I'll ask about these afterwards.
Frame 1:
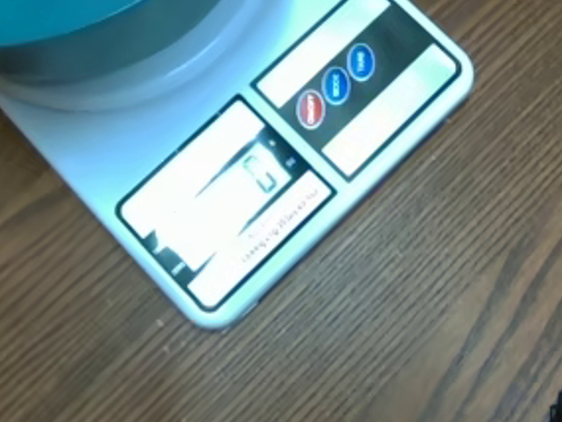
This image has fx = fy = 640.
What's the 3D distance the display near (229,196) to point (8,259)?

Approximately 3.9 inches

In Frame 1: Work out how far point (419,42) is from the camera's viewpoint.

Approximately 10.2 inches

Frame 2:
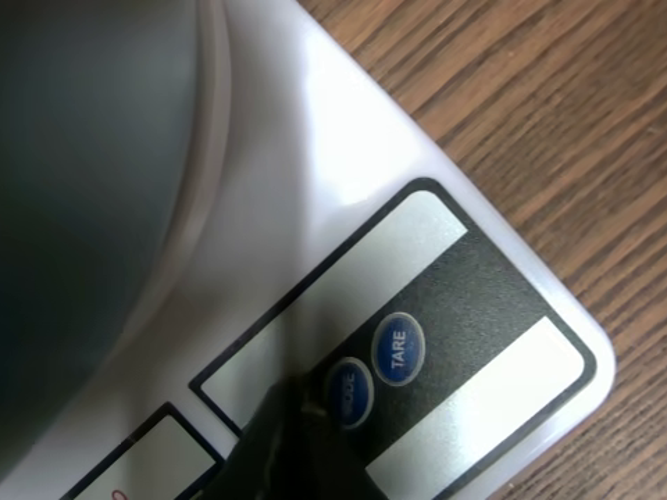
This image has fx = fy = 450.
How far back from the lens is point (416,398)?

Approximately 3.8 inches

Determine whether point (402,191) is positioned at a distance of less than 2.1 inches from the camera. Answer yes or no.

No

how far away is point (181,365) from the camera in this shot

Approximately 3.8 inches

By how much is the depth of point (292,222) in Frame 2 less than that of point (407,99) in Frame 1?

6.3 inches

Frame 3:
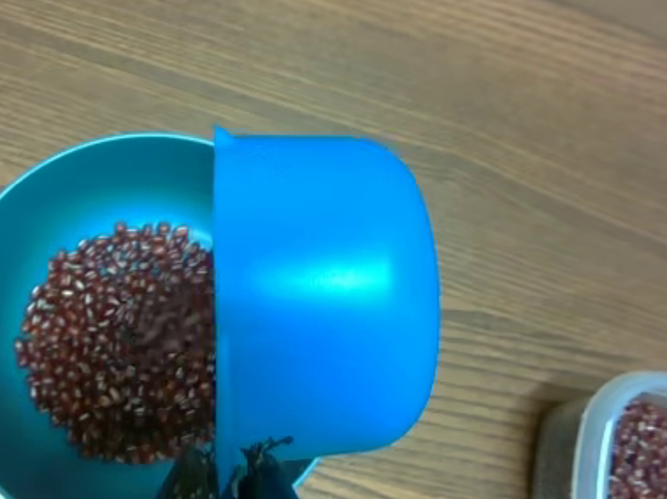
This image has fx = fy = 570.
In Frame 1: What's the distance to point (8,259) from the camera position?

Approximately 10.5 inches

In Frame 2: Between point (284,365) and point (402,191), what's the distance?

Approximately 1.7 inches

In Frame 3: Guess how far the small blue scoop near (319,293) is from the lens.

Approximately 3.8 inches

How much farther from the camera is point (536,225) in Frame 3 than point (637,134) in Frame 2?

11.9 inches

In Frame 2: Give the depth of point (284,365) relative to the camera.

Approximately 3.8 inches

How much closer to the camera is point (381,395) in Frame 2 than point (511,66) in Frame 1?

6.9 inches

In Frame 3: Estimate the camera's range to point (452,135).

Approximately 16.2 inches

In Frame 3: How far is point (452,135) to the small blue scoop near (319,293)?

Approximately 13.2 inches

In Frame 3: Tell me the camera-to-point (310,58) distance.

Approximately 15.3 inches

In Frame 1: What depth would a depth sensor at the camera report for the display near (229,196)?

Approximately 9.8 inches

